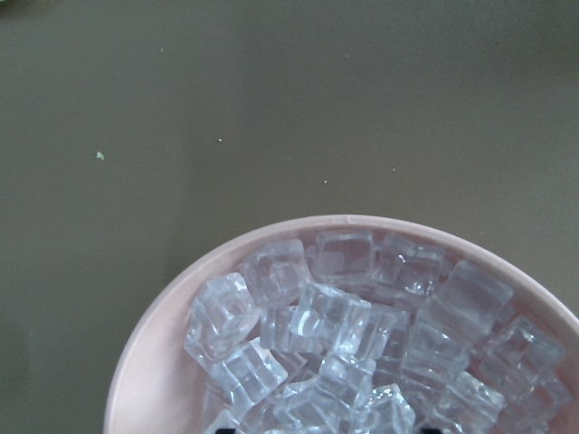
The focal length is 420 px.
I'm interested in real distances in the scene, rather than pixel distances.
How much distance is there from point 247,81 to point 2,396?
28.8 cm

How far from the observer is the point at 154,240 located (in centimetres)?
27.1

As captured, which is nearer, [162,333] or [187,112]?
[162,333]

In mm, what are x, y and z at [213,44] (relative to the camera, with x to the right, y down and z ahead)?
(-47, -104, 255)

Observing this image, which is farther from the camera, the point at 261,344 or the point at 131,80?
the point at 131,80

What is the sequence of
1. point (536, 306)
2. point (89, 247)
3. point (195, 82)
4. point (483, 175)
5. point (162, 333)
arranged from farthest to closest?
point (89, 247) → point (195, 82) → point (483, 175) → point (162, 333) → point (536, 306)

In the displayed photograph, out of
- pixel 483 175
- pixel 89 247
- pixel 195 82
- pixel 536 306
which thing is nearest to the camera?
pixel 536 306

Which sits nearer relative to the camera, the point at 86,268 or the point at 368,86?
the point at 368,86

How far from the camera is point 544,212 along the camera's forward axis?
22.3 centimetres

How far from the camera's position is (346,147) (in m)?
0.24

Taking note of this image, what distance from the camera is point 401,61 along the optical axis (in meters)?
0.23

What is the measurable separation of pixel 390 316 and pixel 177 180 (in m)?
0.16

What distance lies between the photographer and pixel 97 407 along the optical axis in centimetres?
28.8

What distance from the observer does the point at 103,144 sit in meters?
0.27

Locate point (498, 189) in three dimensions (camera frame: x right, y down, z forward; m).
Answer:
(0.112, -0.014, 0.227)

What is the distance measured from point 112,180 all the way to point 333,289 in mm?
177

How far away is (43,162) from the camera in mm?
285

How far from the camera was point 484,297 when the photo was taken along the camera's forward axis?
0.16 meters

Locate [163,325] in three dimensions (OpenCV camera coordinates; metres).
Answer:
(-0.055, 0.047, 0.180)

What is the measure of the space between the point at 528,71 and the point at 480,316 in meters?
0.14

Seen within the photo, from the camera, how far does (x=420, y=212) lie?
236mm

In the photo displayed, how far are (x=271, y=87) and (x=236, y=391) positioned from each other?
168 millimetres

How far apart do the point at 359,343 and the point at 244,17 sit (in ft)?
0.64
